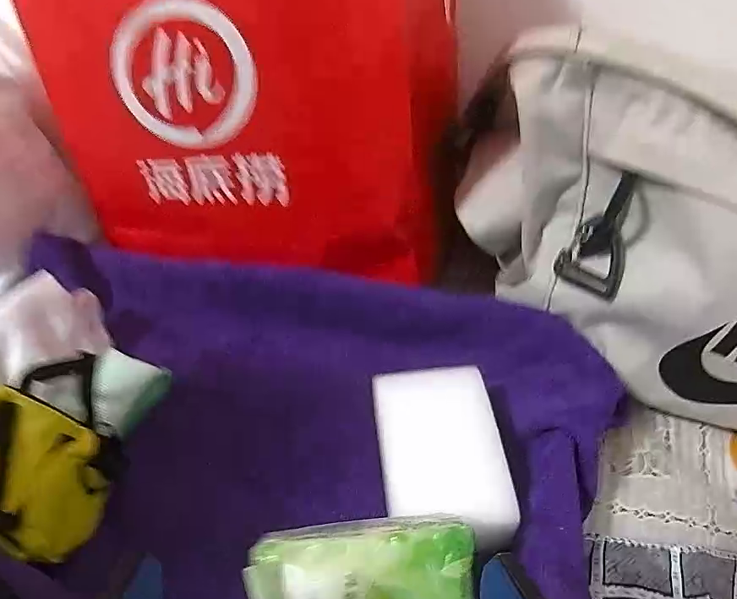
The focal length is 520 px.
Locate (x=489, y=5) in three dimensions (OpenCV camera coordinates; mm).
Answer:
(78, -190, 286)

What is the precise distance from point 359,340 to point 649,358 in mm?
155

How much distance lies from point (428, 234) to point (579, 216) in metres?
0.09

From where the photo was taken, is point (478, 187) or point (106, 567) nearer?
point (106, 567)

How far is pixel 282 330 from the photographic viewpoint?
29.8 cm

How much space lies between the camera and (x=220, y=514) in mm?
213

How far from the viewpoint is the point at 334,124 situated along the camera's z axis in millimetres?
240

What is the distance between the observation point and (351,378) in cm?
27.0

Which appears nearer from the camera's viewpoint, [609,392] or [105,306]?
[609,392]

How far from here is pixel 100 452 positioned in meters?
0.21

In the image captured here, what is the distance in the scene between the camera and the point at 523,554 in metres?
0.17

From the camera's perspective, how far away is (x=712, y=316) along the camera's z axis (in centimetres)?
20.6

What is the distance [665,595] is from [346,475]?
0.519 feet

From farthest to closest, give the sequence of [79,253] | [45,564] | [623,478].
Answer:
[79,253] → [623,478] → [45,564]

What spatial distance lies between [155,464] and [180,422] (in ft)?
0.09

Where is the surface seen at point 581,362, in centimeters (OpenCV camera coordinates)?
(10.0, 2.6, 22.9)

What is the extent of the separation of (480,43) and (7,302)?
32.6cm

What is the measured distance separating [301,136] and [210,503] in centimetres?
18.1

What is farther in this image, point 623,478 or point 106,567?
point 623,478

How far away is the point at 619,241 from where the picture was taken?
0.23m

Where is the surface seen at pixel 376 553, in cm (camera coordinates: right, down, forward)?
(0.4, 8.0, 15.1)

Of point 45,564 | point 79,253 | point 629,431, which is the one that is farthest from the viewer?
point 79,253

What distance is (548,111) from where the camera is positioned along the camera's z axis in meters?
0.22
